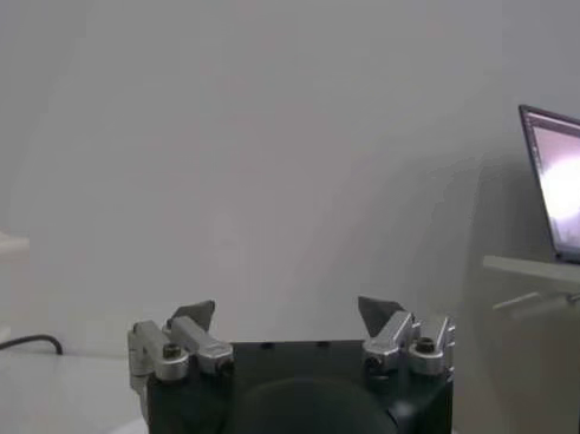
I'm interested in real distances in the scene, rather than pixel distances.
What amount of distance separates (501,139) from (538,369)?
0.431 m

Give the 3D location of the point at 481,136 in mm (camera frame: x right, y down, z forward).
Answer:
(340, -144, 703)

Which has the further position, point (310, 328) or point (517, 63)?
point (517, 63)

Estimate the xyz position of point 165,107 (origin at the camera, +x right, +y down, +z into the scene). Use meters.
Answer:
(-0.185, -0.162, 0.576)

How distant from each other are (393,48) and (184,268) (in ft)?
1.627

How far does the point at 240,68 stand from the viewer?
601 millimetres

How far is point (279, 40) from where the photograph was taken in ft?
2.016

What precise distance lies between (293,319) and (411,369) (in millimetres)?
480

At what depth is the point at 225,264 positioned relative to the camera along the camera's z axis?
0.594 metres

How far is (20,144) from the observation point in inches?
20.99

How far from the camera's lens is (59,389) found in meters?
0.428

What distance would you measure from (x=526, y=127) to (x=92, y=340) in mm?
722

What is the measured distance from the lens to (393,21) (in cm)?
66.0

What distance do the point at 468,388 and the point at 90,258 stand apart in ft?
2.185

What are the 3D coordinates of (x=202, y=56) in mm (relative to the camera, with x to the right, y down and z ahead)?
(-133, -243, 587)

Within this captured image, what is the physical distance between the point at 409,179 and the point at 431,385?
564 mm

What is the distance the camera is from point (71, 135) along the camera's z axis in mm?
547

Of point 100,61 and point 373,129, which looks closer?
point 100,61

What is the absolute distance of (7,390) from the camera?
40.9cm

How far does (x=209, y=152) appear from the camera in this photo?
59.2 centimetres

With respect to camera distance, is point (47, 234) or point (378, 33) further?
point (378, 33)
